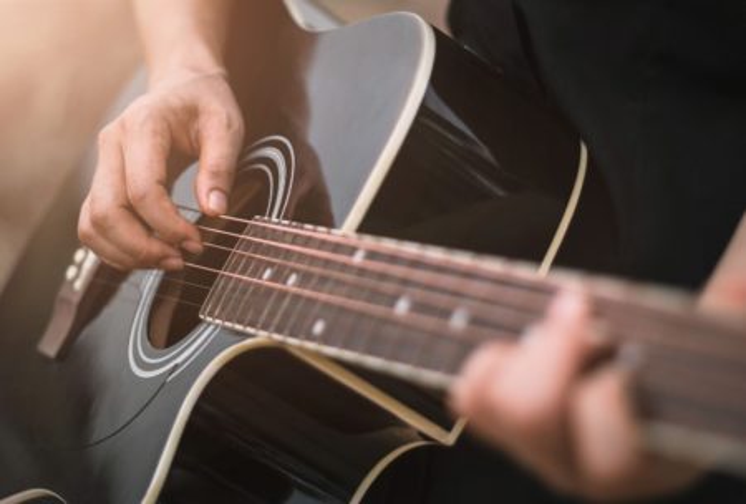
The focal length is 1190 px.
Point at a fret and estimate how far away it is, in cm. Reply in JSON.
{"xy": [319, 309], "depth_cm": 52.8}
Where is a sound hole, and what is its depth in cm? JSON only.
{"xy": [209, 262], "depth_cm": 65.6}
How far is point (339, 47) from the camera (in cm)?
70.7
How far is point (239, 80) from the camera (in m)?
0.766
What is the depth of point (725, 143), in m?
0.643
